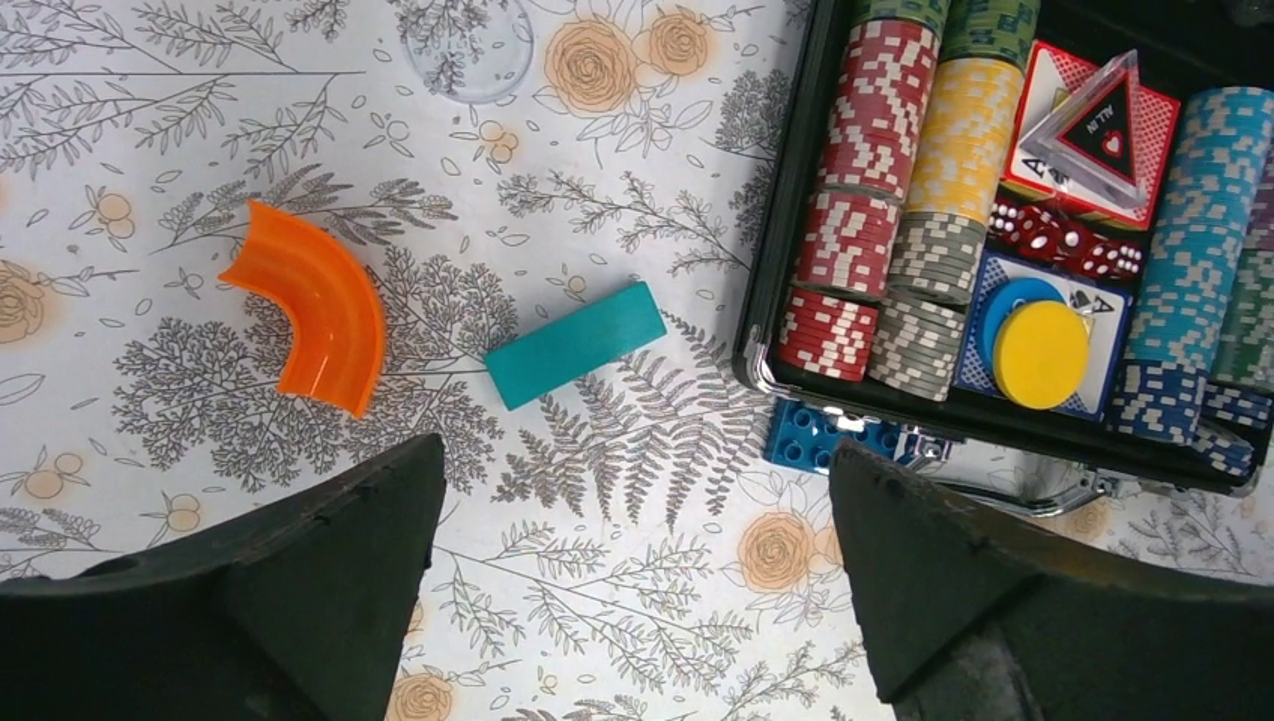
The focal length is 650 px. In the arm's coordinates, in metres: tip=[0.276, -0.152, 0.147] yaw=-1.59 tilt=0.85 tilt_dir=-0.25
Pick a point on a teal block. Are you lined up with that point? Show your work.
Teal block: at (607, 329)
Spot straight below the gripper: (556, 394)
Offset right in the image: about 0.020 m
Offset up in the image: about 0.027 m
Image right, in the arm's axes = (cos(yaw), sin(yaw)) = (cos(-1.59), sin(-1.59)) = (-0.019, -1.000)
Image up, in the arm's axes = (-sin(yaw), cos(yaw)) = (1.000, -0.019)
Move = offset right * image right + offset up * image up = 0.020 * (-0.019, -1.000) + 0.027 * (1.000, -0.019) = (0.027, -0.021) m
Target = tip + move = (0.276, -0.152) + (0.027, -0.021) = (0.303, -0.173) m
Distance to move = sqrt(0.027^2 + (-0.021)^2) = 0.034 m
Lined up (within 0.02 m)? 0.034 >= 0.02, so no
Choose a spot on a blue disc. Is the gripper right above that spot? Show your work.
Blue disc: at (1023, 292)
Spot straight below the gripper: (556, 394)
Offset right in the image: about 0.209 m
Offset up in the image: about 0.045 m
Image right, in the arm's axes = (cos(yaw), sin(yaw)) = (cos(-1.59), sin(-1.59)) = (-0.019, -1.000)
Image up, in the arm's axes = (-sin(yaw), cos(yaw)) = (1.000, -0.019)
Move = offset right * image right + offset up * image up = 0.209 * (-0.019, -1.000) + 0.045 * (1.000, -0.019) = (0.041, -0.210) m
Target = tip + move = (0.276, -0.152) + (0.041, -0.210) = (0.317, -0.362) m
Distance to move = sqrt(0.041^2 + (-0.210)^2) = 0.214 m
Lined up (within 0.02 m)? 0.214 >= 0.02, so no
